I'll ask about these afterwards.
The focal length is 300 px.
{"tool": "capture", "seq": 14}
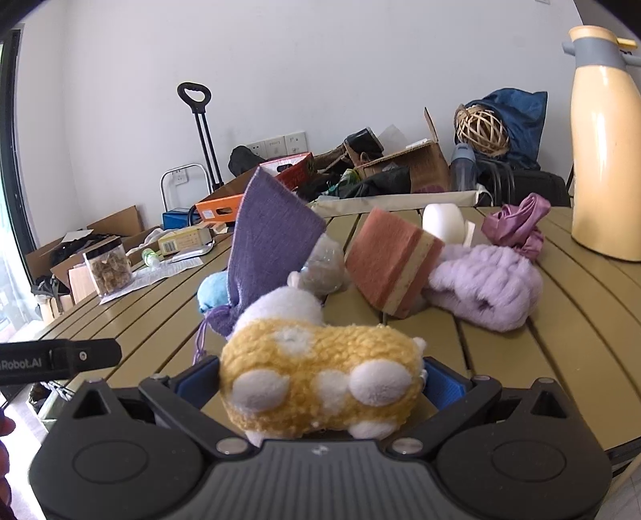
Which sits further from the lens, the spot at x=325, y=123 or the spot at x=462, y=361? the spot at x=325, y=123
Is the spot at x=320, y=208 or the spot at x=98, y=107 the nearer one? the spot at x=320, y=208
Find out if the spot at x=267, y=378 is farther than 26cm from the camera no
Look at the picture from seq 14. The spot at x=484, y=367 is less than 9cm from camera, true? no
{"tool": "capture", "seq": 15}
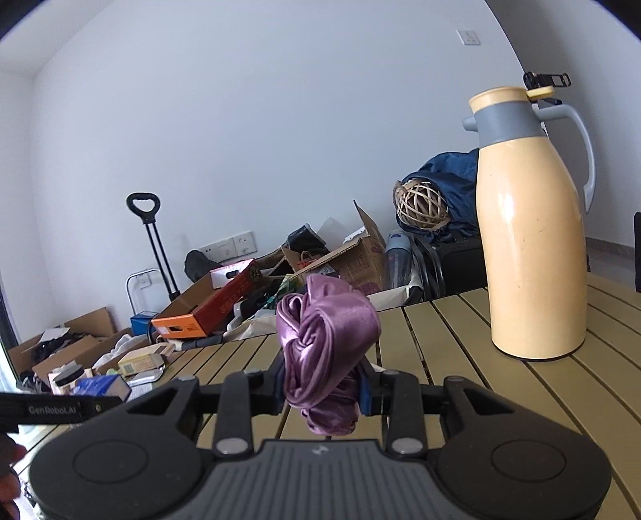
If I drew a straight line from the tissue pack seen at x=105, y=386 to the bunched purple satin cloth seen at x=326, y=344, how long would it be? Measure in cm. 21.4cm
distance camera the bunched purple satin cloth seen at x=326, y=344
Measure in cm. 10.6cm
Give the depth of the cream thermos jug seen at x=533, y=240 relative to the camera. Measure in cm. 25.1cm
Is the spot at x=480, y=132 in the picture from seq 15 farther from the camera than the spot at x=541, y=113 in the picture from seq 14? no
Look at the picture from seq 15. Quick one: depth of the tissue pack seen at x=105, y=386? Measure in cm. 19.2cm
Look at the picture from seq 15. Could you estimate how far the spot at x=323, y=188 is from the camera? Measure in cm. 112.4cm
